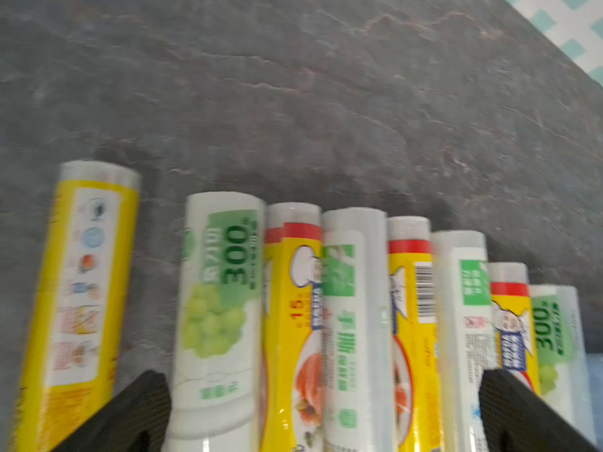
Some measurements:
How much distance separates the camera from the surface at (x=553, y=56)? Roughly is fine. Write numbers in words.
three hundred ninety-six millimetres
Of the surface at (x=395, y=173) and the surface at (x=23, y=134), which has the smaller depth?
the surface at (x=23, y=134)
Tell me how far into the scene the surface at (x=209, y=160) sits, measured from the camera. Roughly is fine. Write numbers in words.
two hundred forty millimetres
